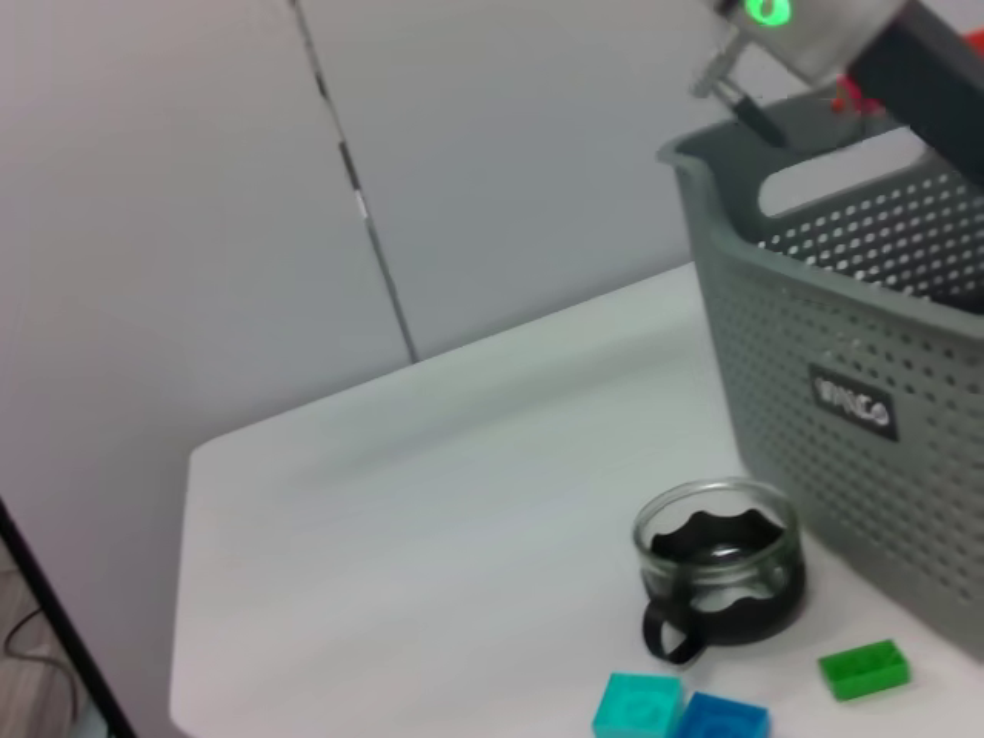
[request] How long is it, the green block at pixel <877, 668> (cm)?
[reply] 3
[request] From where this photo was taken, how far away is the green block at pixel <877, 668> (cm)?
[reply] 38
